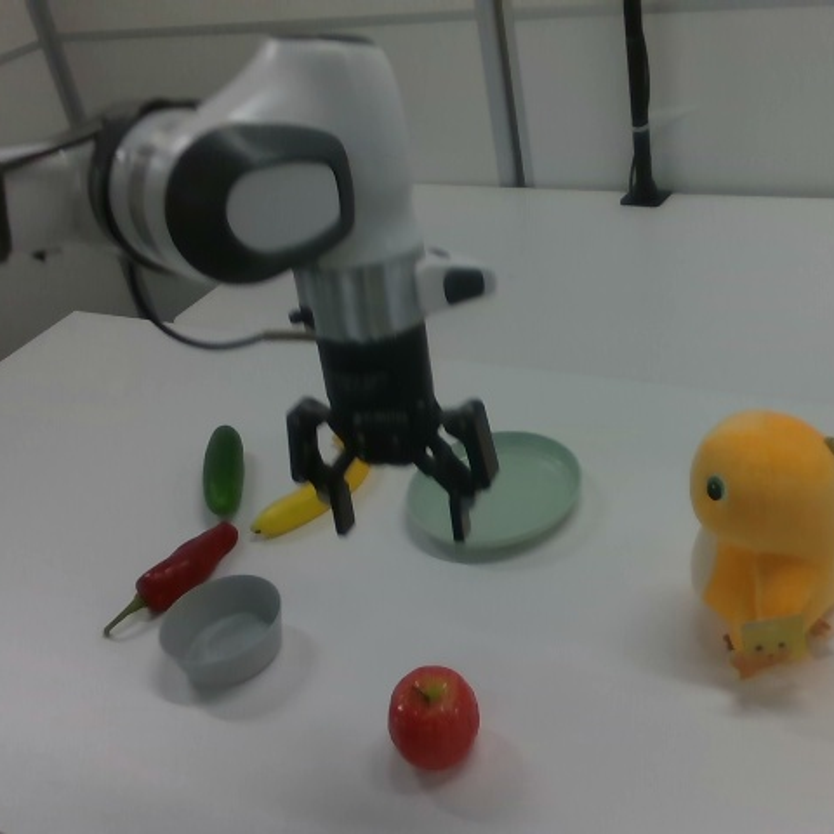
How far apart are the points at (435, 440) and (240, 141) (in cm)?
26.4
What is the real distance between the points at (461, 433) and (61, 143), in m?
0.311
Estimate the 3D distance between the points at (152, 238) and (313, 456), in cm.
23.5
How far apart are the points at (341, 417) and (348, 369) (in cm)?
5.9
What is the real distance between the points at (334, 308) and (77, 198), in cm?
16.7
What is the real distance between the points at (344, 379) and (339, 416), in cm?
5.1
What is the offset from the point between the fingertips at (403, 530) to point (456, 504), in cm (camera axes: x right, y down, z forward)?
4.0, -2.2, -3.6
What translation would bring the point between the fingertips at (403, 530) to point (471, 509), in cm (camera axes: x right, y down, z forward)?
5.1, -1.8, -2.7
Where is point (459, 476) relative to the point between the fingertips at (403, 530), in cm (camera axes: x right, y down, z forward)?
4.3, -4.2, -3.8
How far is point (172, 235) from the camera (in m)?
0.577
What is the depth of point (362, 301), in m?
0.664
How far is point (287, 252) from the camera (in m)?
0.603
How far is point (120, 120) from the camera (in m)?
0.648
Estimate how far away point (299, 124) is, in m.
0.603
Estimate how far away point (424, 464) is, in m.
0.733
